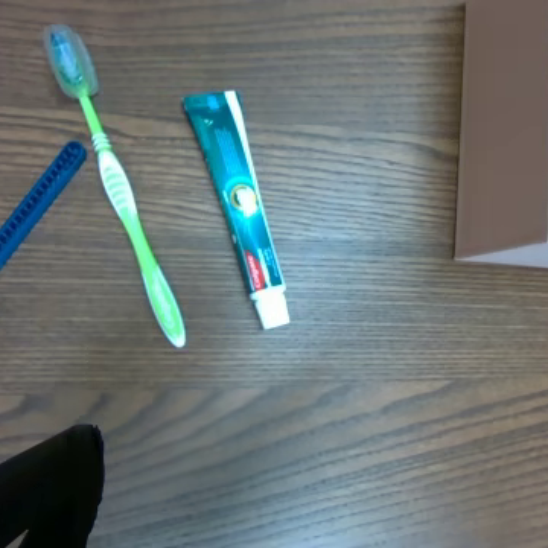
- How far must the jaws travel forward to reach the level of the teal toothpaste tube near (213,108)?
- 0.235m
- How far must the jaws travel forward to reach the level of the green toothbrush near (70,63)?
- 0.215m
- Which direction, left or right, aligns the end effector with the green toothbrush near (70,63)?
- left
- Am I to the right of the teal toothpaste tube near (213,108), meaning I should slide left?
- yep
